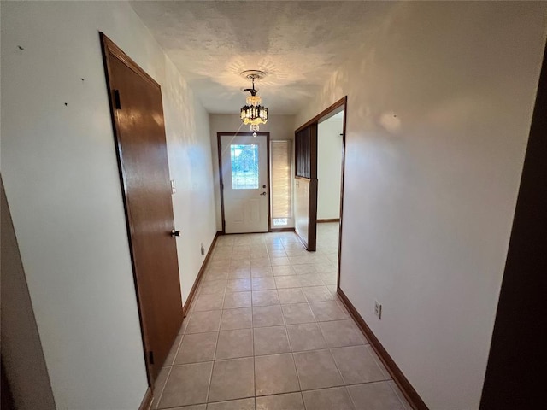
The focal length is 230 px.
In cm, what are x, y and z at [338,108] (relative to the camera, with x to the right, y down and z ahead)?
(67, -99, 234)

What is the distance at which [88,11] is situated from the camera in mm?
954

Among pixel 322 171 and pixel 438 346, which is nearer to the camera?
pixel 438 346

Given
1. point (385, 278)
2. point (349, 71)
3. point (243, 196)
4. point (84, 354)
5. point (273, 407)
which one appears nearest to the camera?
point (84, 354)

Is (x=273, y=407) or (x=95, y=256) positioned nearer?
(x=95, y=256)

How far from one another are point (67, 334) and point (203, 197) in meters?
2.60

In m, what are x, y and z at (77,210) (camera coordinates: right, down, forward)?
(-0.73, 0.02, 0.85)

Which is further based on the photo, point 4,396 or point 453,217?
point 453,217

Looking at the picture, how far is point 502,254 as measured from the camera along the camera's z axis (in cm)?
82

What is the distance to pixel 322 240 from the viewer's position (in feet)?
13.9

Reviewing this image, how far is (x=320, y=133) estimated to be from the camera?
512 cm

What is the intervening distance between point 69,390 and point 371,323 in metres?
1.82

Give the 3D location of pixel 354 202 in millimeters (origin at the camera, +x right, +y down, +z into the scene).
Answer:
(719, -19, 2021)

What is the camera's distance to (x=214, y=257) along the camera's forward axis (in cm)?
350

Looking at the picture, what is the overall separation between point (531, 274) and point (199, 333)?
6.81 ft

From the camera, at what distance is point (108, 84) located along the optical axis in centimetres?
107

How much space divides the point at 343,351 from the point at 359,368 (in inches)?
6.4

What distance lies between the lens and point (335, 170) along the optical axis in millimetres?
5277

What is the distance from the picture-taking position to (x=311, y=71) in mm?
2252

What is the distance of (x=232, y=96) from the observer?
9.98 ft

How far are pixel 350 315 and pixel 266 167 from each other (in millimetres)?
3026

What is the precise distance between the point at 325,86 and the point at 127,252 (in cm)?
254

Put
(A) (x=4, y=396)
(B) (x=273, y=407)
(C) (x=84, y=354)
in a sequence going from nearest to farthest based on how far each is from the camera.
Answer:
1. (A) (x=4, y=396)
2. (C) (x=84, y=354)
3. (B) (x=273, y=407)
